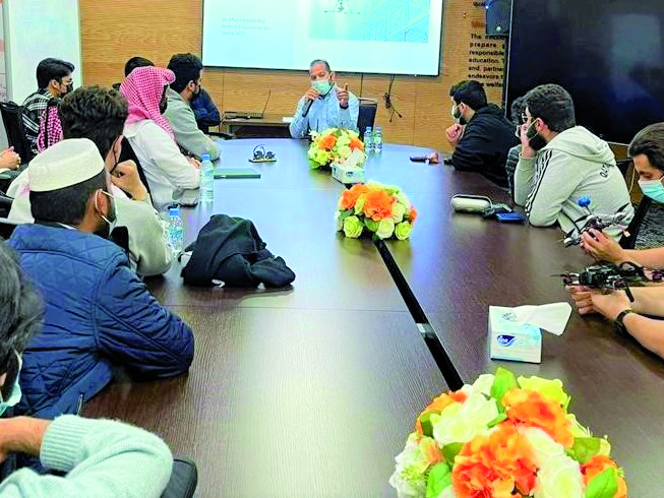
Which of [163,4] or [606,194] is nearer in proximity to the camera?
[606,194]

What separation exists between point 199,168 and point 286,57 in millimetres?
3810

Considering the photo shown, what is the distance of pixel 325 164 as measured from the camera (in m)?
5.14

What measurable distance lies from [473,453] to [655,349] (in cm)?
107

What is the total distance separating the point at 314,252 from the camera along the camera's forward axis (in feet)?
10.3

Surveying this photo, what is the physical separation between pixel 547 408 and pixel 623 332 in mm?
1105

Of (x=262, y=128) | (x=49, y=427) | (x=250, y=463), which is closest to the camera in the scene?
(x=49, y=427)

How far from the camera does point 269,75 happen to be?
8220mm

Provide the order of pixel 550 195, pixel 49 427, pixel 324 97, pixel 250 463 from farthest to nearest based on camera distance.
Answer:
pixel 324 97, pixel 550 195, pixel 250 463, pixel 49 427

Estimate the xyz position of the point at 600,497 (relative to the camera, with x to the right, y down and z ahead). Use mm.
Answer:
(368, 341, 1249)

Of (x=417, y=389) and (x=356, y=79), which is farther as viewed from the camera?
(x=356, y=79)

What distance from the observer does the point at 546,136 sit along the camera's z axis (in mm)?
4189

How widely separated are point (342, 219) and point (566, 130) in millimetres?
1241

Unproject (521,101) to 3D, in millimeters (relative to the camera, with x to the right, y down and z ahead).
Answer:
(977, -765, 4705)

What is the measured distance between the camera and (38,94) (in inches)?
228

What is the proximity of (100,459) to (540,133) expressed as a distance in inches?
131

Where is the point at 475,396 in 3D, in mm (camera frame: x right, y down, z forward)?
(210, 217, 1334)

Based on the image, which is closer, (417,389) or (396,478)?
(396,478)

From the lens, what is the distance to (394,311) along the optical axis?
250 centimetres

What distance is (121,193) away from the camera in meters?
2.82

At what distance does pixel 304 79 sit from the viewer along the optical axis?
8.22 metres

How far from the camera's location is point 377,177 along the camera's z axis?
4894 mm

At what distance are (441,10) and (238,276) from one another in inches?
240
